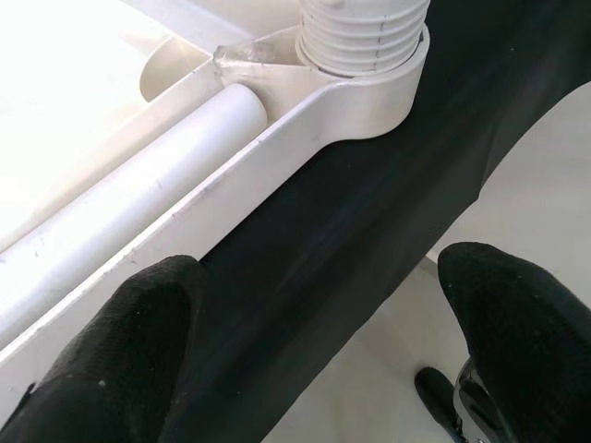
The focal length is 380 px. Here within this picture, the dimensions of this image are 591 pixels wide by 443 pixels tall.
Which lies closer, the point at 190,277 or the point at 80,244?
the point at 190,277

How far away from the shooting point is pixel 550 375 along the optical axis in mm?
65

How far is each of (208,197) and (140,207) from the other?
3.0cm

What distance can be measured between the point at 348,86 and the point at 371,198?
59 millimetres

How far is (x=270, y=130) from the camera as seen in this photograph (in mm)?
165

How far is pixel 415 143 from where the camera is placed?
0.216m

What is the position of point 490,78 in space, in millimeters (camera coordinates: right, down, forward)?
(120, -90, 240)

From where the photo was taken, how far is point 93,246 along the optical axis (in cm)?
14.9

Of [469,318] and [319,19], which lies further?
[319,19]

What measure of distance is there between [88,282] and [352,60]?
0.141 metres

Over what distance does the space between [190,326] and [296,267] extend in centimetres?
10.1

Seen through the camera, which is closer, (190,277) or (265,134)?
(190,277)

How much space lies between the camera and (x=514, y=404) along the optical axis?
7.3cm

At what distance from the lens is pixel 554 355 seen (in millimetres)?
65

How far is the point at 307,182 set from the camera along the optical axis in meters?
0.205

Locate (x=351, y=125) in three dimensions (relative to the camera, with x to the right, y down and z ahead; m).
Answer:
(0.027, -0.052, 0.205)

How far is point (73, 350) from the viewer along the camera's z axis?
0.062 metres

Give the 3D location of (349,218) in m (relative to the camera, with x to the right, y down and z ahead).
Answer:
(0.025, -0.001, 0.198)

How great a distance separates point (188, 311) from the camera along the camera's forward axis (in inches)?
3.39

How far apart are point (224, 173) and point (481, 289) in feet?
0.342
